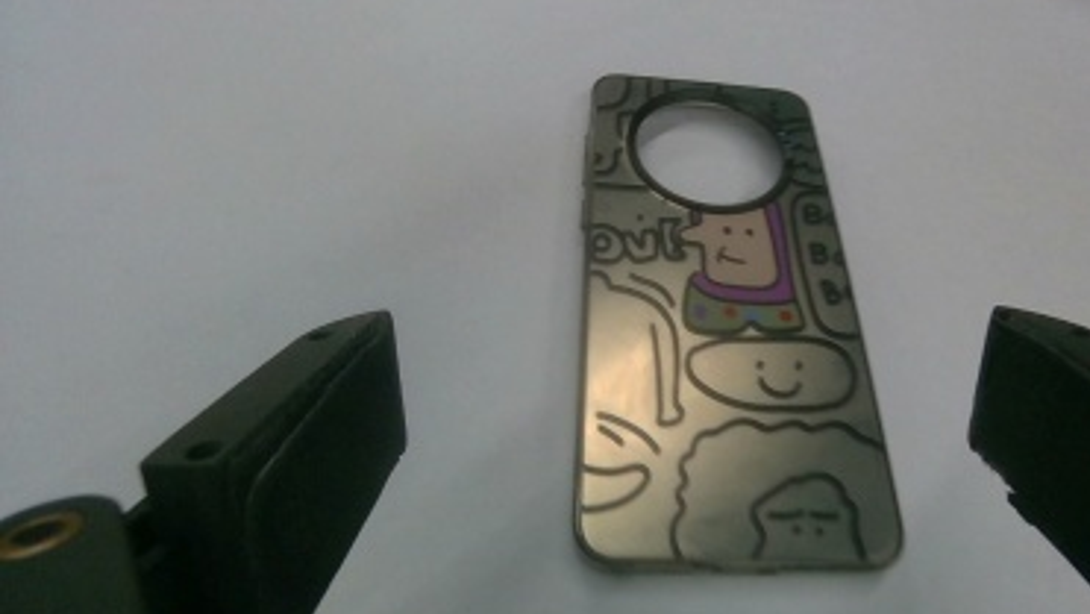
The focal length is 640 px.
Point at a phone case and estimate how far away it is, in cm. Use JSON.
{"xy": [733, 480], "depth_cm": 15.4}
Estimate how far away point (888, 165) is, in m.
0.235
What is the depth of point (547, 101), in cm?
23.6
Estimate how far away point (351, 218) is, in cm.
19.9
